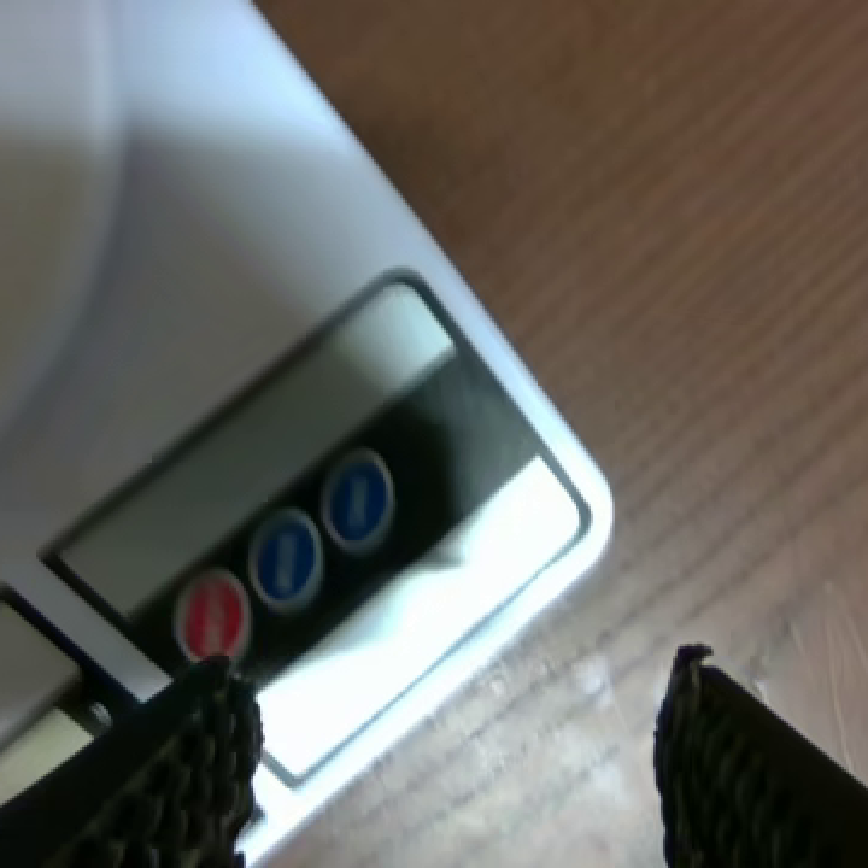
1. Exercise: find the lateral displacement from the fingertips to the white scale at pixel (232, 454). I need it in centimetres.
3.4 cm to the left
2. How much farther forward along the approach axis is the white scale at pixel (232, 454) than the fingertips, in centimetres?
about 3.1 cm
